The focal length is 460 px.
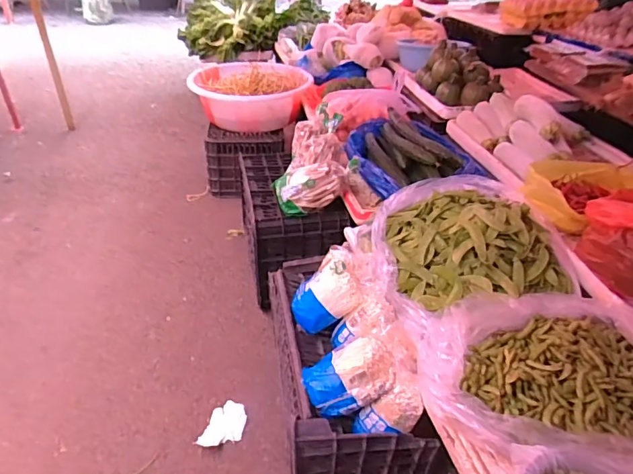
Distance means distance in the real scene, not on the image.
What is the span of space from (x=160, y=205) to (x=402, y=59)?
3.975ft

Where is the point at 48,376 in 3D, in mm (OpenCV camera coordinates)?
(-697, 364, 1204)

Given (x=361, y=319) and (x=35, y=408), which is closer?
(x=361, y=319)

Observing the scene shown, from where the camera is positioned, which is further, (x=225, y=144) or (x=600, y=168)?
(x=225, y=144)

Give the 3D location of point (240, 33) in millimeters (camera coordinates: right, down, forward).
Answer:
(-440, -1187, 2700)

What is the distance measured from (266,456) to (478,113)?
119.2 cm

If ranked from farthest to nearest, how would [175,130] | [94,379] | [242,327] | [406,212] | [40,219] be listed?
[175,130]
[40,219]
[242,327]
[94,379]
[406,212]

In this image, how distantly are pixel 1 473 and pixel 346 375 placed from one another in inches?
32.74

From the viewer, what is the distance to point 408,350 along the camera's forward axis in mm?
821

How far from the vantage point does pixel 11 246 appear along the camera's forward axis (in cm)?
166.7

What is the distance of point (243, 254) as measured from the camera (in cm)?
168.2

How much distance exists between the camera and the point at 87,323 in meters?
1.347

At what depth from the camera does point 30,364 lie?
1224mm

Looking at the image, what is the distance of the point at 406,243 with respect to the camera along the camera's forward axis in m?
1.030

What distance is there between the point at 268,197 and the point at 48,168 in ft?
4.383

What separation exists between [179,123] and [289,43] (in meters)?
0.786

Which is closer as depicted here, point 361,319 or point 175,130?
point 361,319

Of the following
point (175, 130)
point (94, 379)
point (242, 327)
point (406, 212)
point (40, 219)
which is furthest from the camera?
point (175, 130)

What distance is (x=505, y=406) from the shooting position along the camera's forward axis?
721 mm

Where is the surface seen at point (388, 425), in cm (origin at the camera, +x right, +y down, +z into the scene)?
(12.0, 31.7, 77.6)

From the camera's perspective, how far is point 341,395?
31.14 inches

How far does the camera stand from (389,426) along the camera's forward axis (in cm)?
77.5

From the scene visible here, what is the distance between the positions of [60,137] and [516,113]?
2.205m
